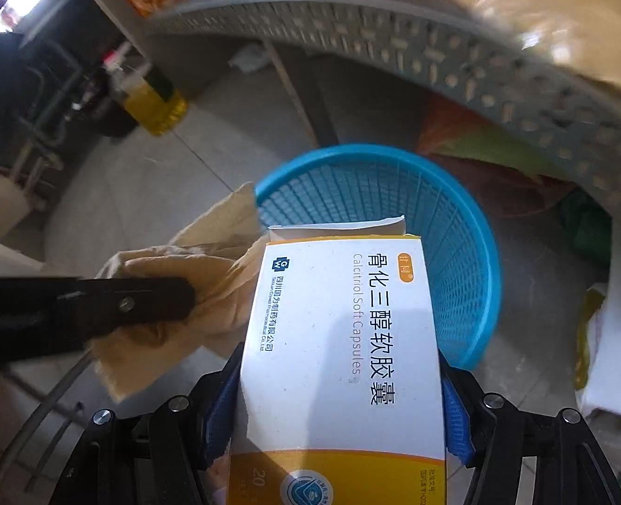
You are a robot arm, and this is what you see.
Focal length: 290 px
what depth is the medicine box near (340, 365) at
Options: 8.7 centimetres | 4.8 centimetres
8.7 centimetres
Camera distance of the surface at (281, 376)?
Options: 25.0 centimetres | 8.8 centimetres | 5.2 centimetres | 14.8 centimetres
8.8 centimetres
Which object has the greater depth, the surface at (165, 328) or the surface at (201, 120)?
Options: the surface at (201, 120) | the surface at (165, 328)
the surface at (201, 120)
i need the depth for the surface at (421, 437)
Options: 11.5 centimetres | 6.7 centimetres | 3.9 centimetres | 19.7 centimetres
6.7 centimetres
